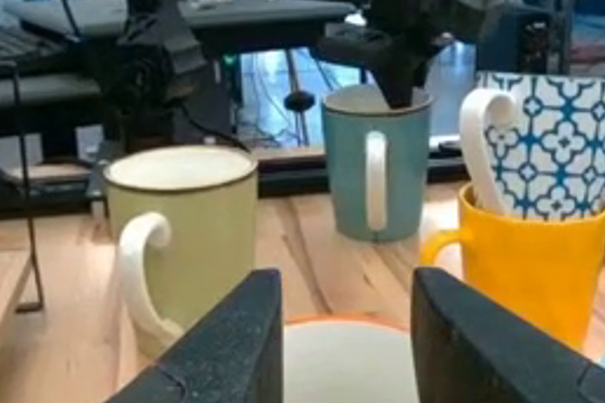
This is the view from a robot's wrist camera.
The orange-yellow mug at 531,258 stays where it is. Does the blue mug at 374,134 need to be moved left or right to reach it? right
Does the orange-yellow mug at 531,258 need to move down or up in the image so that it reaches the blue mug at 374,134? up
